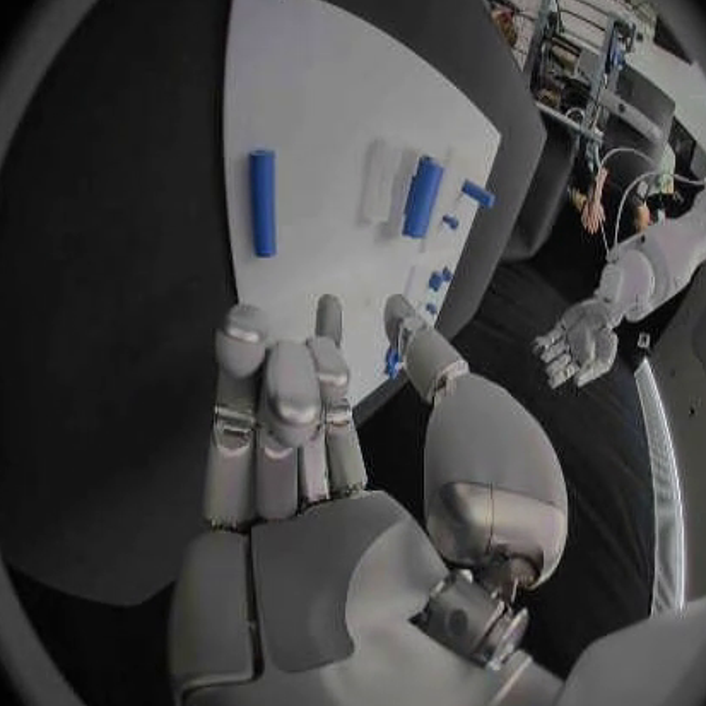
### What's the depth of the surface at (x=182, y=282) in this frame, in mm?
roughly 121 millimeters

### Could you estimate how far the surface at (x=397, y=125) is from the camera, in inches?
roughly 6.0 inches

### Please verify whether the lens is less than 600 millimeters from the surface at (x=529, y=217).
no

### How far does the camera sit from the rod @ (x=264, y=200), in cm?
roughly 11.1 centimeters

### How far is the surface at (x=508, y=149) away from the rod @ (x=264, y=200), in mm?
roughly 449 millimeters

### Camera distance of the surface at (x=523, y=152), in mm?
roughly 352 millimeters

